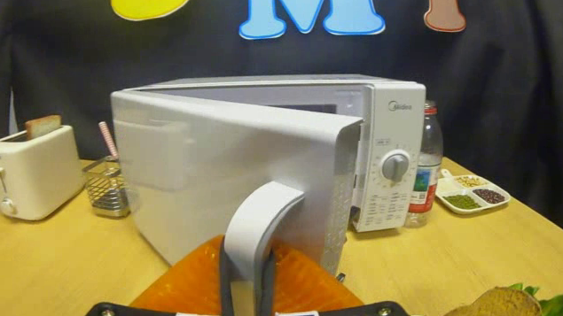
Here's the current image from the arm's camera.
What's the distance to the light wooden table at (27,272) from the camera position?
0.264 metres
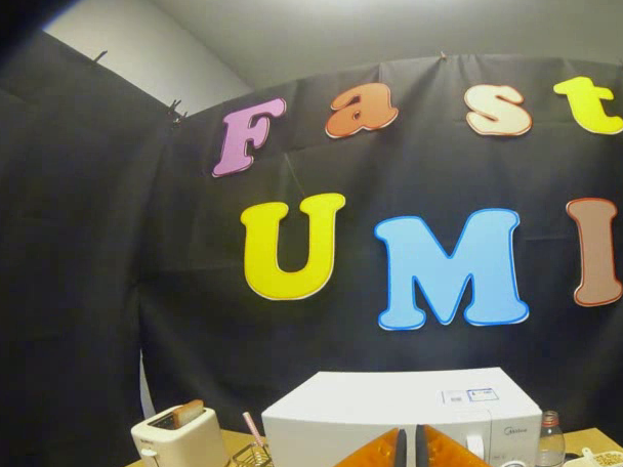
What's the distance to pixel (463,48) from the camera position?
1.863 metres
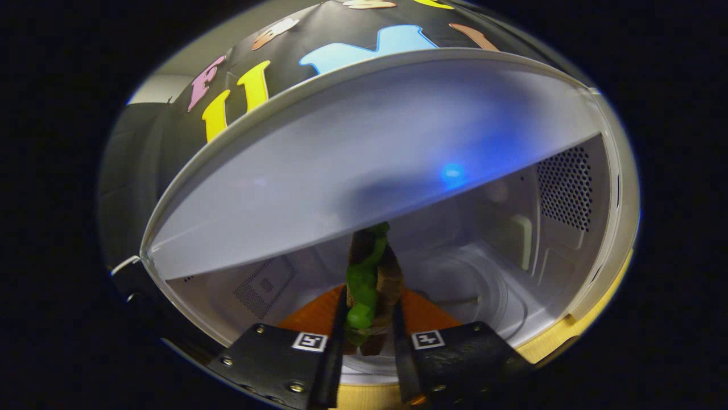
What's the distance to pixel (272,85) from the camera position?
0.315 metres
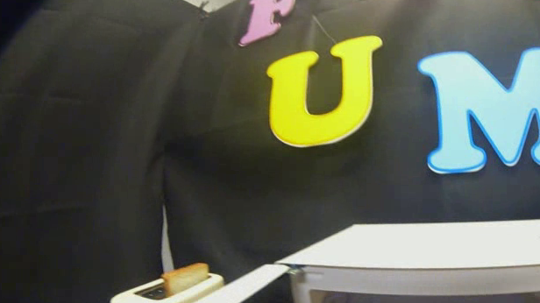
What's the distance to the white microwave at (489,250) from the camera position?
0.189 metres
